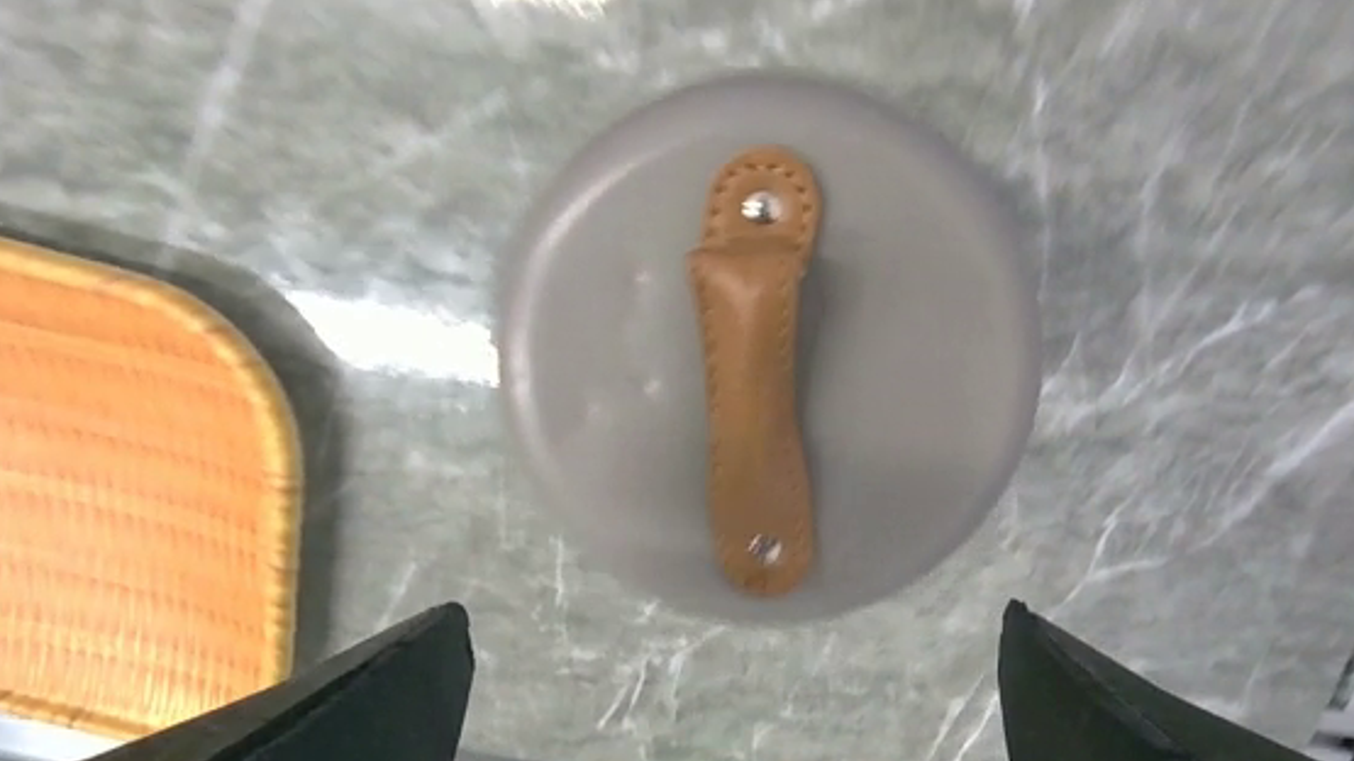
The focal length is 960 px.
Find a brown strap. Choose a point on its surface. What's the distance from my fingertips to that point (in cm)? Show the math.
Where the fingertips would meet: at (727, 628), depth ≈ 14.9 cm
Brown strap: at (762, 203), depth ≈ 16.5 cm
Forward = object depth − fingertip depth = 16.5 − 14.9 = 1.6 cm
Right of the fingertips ≈ 0.5 cm
Down from the fingertips ≈ -7.1 cm
Straight-line distance = √(forward² + right² + down²) = √(1.6² + 0.5² + (-7.1)²) = 7.3 cm
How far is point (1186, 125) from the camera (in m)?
0.305
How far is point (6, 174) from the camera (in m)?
0.337
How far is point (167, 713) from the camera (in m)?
0.398
